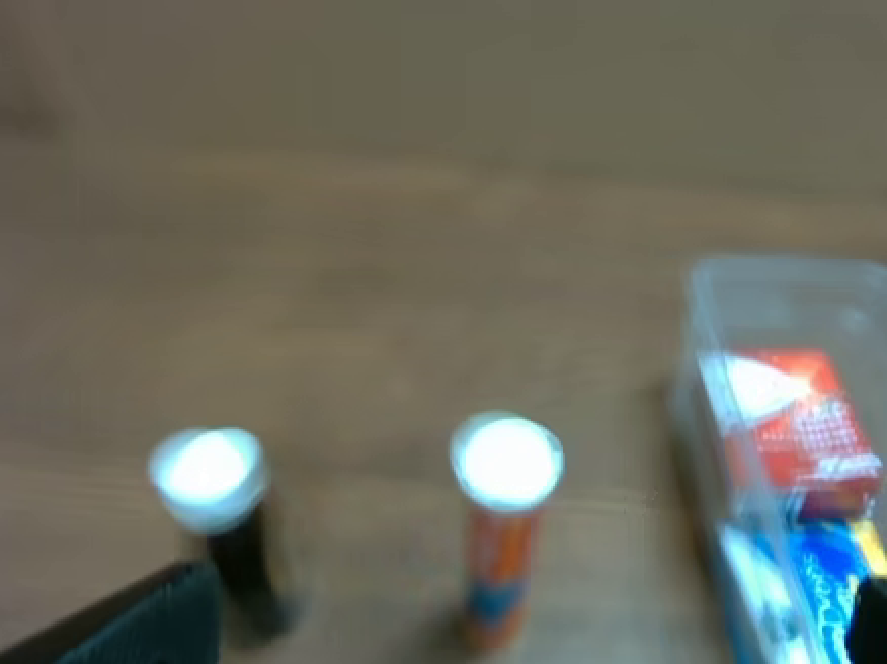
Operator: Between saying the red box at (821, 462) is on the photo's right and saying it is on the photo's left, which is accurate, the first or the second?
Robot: the first
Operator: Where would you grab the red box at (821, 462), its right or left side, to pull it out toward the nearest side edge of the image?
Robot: right
